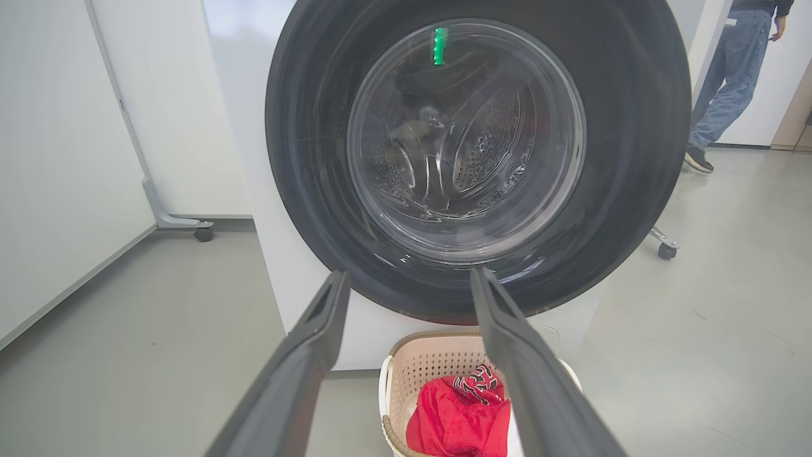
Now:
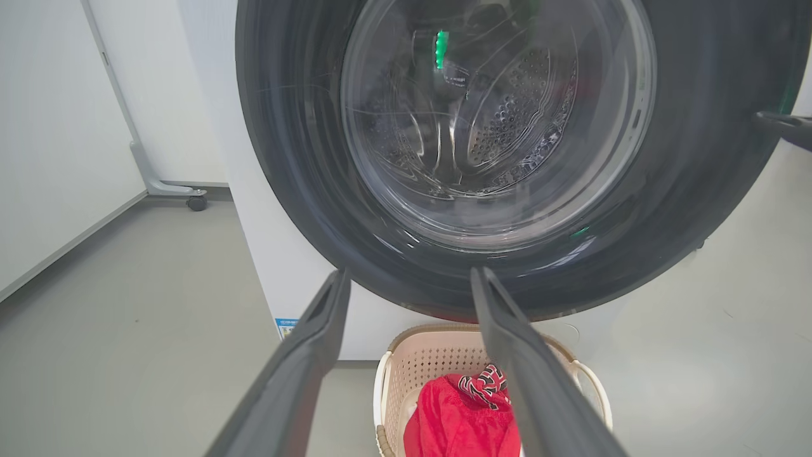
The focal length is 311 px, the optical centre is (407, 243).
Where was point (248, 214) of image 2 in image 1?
[267, 240]
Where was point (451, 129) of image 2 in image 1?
[438, 162]
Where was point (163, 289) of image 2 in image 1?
[178, 314]
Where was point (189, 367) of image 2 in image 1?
[207, 383]
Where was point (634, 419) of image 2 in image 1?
[614, 412]
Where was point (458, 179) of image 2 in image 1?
[446, 205]
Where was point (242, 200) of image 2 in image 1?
[261, 229]
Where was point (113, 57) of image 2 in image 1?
[129, 104]
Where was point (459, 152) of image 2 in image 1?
[445, 181]
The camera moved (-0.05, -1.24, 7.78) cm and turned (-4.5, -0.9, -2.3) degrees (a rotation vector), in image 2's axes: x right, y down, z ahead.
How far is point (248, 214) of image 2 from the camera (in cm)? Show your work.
Same point in image 1: (267, 240)
Lens distortion: small
Without the rotation = (267, 240) rotated by (4.5, 0.9, 2.3) degrees = (273, 210)
Shift in x = 273 - 248 = 25 px
Pixels from centre = 273 - 407 = -134 px
Depth = (focal length * move right - pixels from centre * move ahead) / shift = (311 * (-0.05) - (-134) * 7.78) / 25 = (-15.55 - (-1042.52)) / 25 = 1026.97 / 25 = 41.1 cm
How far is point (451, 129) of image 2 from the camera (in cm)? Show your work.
Same point in image 1: (438, 162)
Lens distortion: small
Without the rotation = (438, 162) rotated by (4.5, 0.9, 2.3) degrees = (448, 137)
Shift in y = 137 - 129 = 8 px, too small to triangulate
Estimated depth: about 38.8 cm
